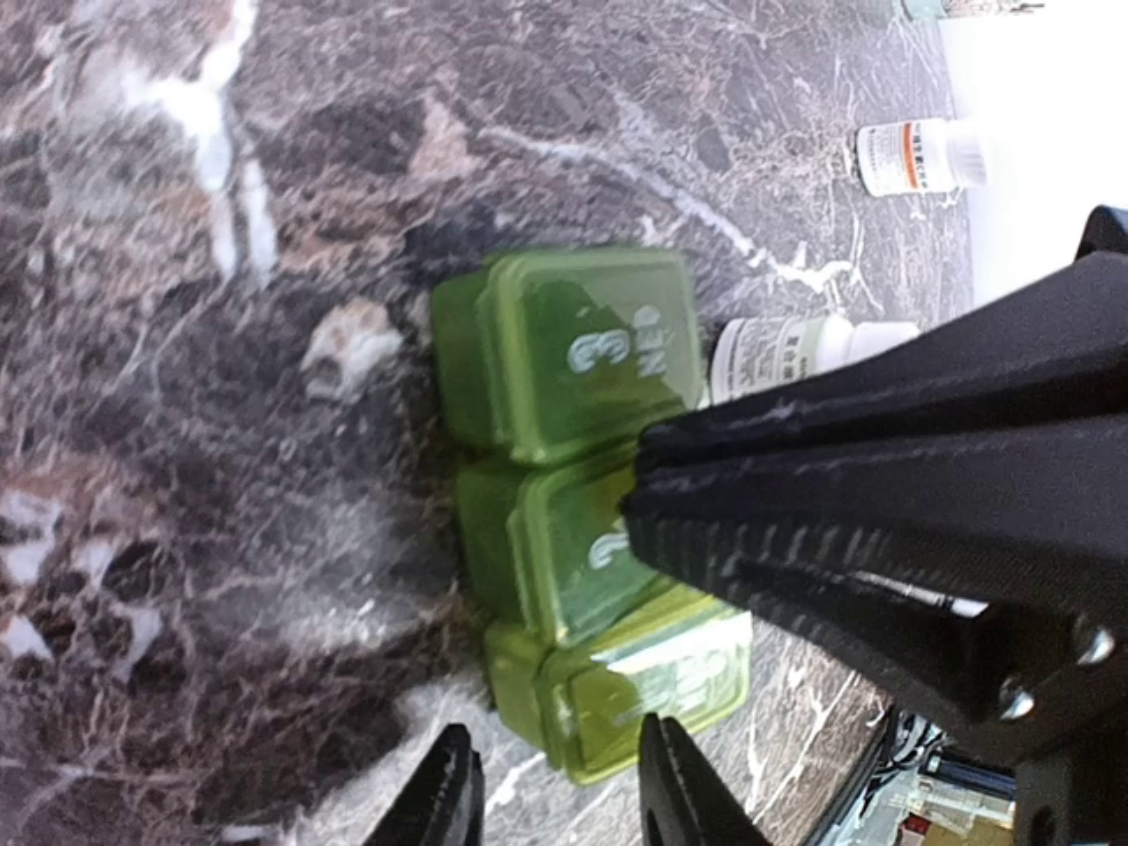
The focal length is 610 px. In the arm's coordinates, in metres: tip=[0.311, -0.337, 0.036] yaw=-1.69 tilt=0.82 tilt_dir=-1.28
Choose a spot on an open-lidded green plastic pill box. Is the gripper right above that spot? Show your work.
Open-lidded green plastic pill box: at (566, 351)
Going straight down, the gripper lands at: (563, 745)
Gap right in the image: about -0.002 m
Gap up in the image: about 0.064 m
Image right, in the arm's axes = (cos(yaw), sin(yaw)) = (cos(-1.69), sin(-1.69)) = (-0.119, -0.993)
Image up, in the arm's axes = (-sin(yaw), cos(yaw)) = (0.993, -0.119)
Move = gap right * image right + gap up * image up = -0.002 * (-0.119, -0.993) + 0.064 * (0.993, -0.119) = (0.064, -0.006) m
New position = tip + move = (0.311, -0.337) + (0.064, -0.006) = (0.375, -0.343) m
Distance to move = sqrt(0.064^2 + (-0.006)^2) = 0.064 m
Lined up (within 0.02 m)? 0.064 >= 0.02, so no
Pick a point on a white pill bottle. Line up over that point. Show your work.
White pill bottle: at (913, 157)
Going straight down, the gripper lands at: (563, 745)
Gap right in the image: about 0.201 m
Gap up in the image: about 0.147 m
Image right, in the arm's axes = (cos(yaw), sin(yaw)) = (cos(-1.69), sin(-1.69)) = (-0.119, -0.993)
Image up, in the arm's axes = (-sin(yaw), cos(yaw)) = (0.993, -0.119)
Move = gap right * image right + gap up * image up = 0.201 * (-0.119, -0.993) + 0.147 * (0.993, -0.119) = (0.122, -0.217) m
New position = tip + move = (0.311, -0.337) + (0.122, -0.217) = (0.433, -0.554) m
Distance to move = sqrt(0.122^2 + (-0.217)^2) = 0.249 m
Lined up before the move (within 0.02 m)? 0.249 >= 0.02, so no
